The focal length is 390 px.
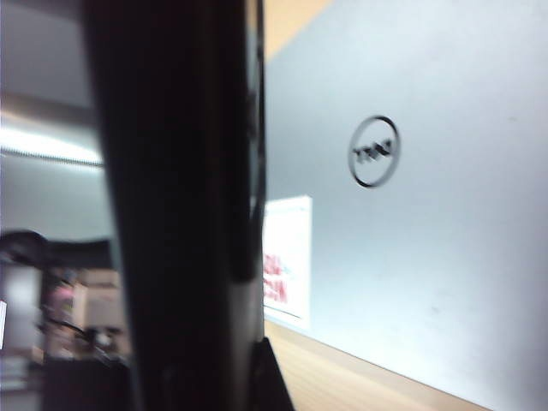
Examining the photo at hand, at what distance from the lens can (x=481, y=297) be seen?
0.156 metres

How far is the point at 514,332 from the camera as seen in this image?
0.471ft

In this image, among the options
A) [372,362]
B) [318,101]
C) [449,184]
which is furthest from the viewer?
[318,101]

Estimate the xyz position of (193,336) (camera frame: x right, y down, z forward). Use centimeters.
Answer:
(-1.2, 1.8, 5.4)

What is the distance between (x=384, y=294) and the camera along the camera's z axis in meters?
0.204

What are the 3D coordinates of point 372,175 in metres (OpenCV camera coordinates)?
(0.053, -0.016, 0.219)

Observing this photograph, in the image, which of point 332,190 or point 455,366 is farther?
point 332,190

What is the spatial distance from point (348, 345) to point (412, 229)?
0.081m

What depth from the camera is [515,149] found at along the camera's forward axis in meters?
0.149

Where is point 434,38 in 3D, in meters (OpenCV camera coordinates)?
(0.075, -0.080, 0.188)

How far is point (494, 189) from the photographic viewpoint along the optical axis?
155 mm

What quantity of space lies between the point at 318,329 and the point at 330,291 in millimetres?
29

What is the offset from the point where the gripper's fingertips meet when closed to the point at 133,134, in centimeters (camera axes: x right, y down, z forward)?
(-0.9, -4.6, -4.9)

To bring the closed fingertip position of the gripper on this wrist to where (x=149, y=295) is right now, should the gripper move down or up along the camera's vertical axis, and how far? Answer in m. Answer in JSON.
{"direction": "up", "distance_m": 0.025}

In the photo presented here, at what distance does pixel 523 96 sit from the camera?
0.486 ft

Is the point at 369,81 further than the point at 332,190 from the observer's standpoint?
No

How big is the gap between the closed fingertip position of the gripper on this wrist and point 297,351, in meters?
0.230

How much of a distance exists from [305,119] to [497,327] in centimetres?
18.9

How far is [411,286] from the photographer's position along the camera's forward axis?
18.8 cm

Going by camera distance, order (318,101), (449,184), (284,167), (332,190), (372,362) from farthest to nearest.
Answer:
(284,167)
(318,101)
(332,190)
(372,362)
(449,184)

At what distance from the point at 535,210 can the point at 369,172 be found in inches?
3.64

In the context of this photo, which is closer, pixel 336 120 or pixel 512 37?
pixel 512 37

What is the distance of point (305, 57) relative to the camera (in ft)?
0.971

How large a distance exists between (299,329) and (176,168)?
24.5cm

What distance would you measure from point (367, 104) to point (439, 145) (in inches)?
2.39

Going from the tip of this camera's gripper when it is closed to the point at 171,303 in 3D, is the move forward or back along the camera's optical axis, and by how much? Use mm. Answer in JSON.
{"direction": "back", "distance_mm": 43}

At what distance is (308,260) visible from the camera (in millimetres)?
269
